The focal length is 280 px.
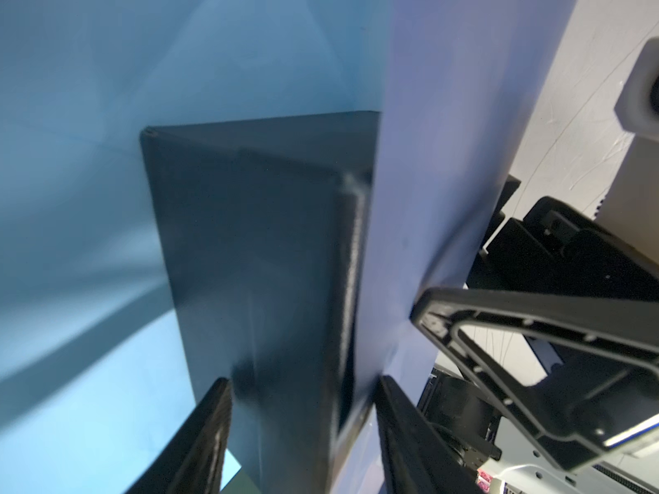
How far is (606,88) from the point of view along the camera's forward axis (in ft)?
1.41

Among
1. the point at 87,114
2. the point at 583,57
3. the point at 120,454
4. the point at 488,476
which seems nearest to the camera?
the point at 87,114

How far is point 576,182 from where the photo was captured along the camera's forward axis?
0.49 metres

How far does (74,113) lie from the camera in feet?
0.20

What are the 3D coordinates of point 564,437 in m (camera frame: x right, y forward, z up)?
(0.086, 0.113, -0.065)

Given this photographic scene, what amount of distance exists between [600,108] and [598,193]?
0.12 meters

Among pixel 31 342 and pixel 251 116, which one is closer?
pixel 31 342

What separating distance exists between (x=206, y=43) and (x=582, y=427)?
0.587 ft

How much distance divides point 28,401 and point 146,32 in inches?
4.05

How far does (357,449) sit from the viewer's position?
3.88 inches

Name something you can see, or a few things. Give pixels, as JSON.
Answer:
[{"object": "gift box", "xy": [253, 256]}]

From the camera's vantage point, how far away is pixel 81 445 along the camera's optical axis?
0.09 meters

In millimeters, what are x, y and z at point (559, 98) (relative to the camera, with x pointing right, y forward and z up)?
(352, 460, 216)

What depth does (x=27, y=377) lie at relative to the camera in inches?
2.79

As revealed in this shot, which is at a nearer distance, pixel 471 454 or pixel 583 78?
pixel 471 454

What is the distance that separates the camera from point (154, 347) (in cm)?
10.2

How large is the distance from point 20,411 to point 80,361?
0.02 metres

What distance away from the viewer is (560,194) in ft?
1.67
